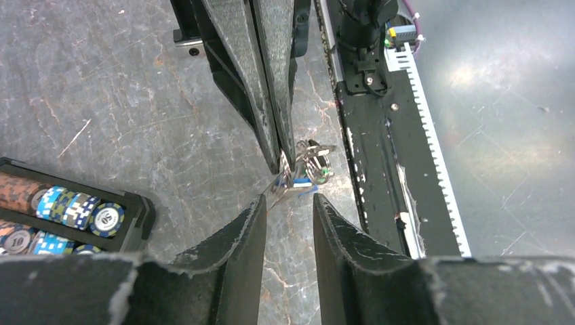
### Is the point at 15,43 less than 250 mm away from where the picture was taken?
no

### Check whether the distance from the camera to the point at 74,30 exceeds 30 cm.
yes

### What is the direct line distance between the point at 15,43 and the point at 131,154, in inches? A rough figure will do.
11 in

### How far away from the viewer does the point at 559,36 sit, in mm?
473 mm

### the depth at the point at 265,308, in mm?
362 mm

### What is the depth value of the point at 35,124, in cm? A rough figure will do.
43 cm

